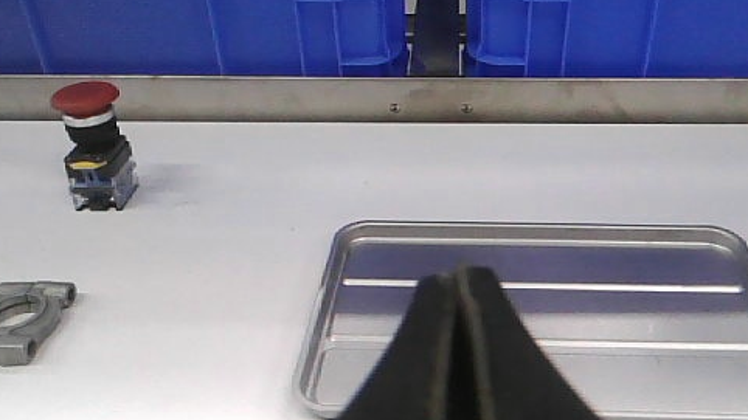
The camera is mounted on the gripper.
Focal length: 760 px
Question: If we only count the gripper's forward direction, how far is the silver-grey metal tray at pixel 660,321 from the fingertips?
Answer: Ignoring sideways offset, the silver-grey metal tray at pixel 660,321 is ahead of the fingertips along the tool axis by 23.2cm.

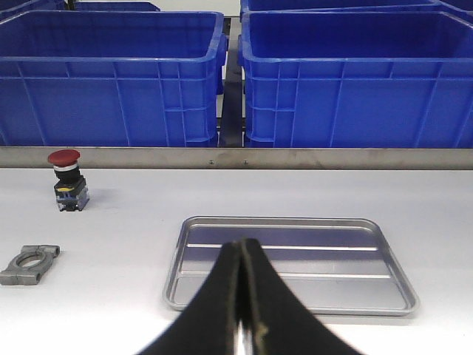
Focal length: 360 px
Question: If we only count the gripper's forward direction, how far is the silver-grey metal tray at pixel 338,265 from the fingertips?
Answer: Ignoring sideways offset, the silver-grey metal tray at pixel 338,265 is ahead of the fingertips along the tool axis by 23.0cm.

